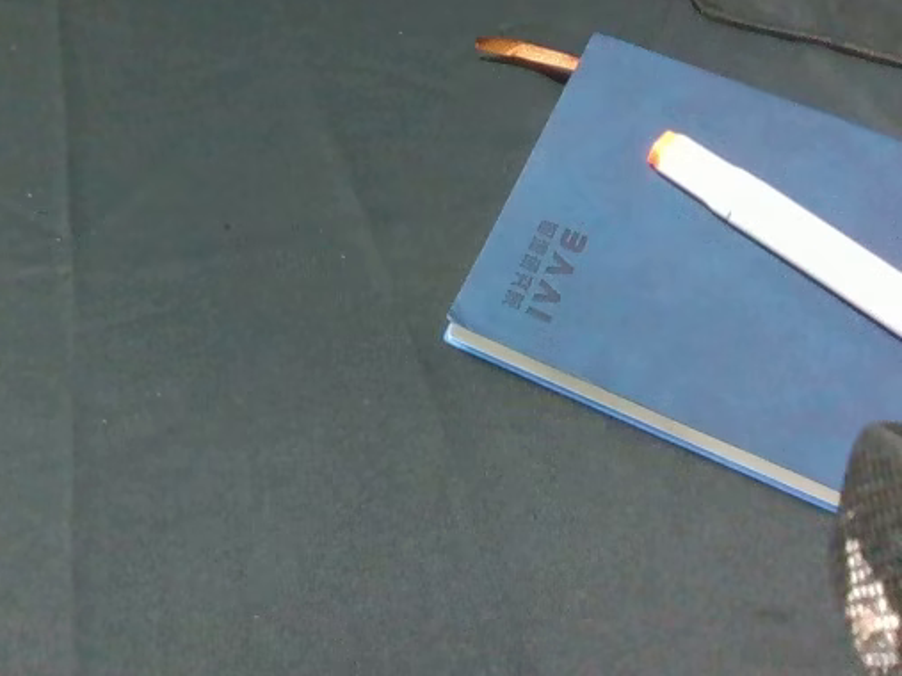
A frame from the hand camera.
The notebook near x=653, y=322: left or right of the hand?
right

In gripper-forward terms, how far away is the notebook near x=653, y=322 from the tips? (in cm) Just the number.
23.4

